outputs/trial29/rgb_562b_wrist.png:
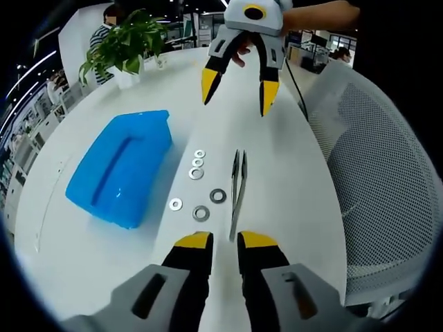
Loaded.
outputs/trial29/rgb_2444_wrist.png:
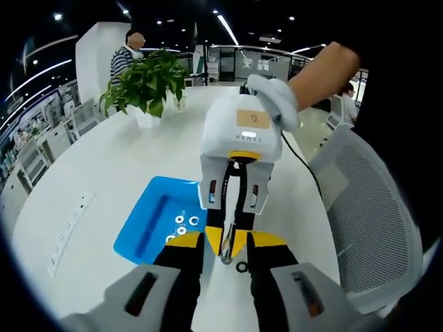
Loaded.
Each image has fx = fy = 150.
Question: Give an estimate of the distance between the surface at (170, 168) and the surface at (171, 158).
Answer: 4.1 cm.

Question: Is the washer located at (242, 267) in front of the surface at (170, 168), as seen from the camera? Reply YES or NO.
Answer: YES.

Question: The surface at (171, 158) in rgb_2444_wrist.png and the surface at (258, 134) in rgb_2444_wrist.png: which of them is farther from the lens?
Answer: The surface at (171, 158) in rgb_2444_wrist.png.

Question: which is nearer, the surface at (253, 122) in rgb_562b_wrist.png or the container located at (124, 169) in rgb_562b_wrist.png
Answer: The container located at (124, 169) in rgb_562b_wrist.png.

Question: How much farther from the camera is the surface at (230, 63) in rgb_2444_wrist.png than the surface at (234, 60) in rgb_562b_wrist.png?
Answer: 486.0 cm.

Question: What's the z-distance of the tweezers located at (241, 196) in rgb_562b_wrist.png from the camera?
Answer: 16.8 cm.

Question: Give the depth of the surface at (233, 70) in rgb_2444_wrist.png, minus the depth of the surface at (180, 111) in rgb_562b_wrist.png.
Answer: 496.7 cm.

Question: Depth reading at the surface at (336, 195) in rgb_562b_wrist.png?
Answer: 16.2 cm.

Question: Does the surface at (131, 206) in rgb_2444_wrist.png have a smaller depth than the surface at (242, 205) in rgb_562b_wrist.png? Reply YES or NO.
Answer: NO.

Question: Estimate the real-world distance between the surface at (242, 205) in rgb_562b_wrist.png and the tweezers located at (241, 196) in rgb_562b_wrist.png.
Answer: 1.2 cm.

